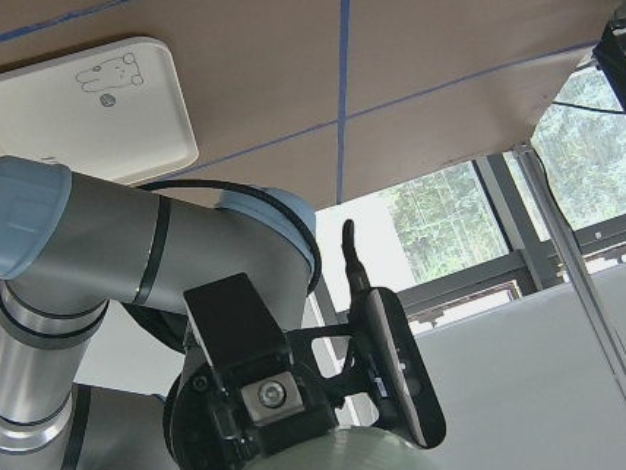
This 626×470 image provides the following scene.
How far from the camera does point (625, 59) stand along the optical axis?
3.782 ft

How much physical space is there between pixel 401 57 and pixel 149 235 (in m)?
0.554

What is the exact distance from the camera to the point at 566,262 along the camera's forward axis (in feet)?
4.324

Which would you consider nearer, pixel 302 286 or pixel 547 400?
pixel 302 286

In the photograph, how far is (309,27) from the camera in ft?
2.442

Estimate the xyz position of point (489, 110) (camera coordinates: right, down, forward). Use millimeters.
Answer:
(296, -209, 1163)

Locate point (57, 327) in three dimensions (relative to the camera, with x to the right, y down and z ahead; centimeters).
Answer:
(-18.1, 6.5, 47.4)

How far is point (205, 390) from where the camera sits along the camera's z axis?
34.0 centimetres

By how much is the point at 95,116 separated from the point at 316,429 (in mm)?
611

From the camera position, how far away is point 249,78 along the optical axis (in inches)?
31.68

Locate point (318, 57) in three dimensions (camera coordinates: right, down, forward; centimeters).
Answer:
(0.6, -21.0, 81.4)

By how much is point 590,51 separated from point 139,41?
0.725m

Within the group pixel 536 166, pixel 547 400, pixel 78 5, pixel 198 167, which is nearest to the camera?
pixel 78 5

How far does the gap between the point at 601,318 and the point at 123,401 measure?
3.063ft

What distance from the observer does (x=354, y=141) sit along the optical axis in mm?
1089

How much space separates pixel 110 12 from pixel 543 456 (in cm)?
172.6

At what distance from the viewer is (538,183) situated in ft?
4.448

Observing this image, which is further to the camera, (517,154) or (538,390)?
(538,390)

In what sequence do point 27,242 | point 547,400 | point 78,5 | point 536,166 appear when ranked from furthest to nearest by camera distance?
point 547,400
point 536,166
point 78,5
point 27,242

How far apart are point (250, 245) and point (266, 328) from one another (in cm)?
16.9

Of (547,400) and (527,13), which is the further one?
(547,400)

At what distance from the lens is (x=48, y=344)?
0.489 meters

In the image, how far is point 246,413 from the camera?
0.836ft
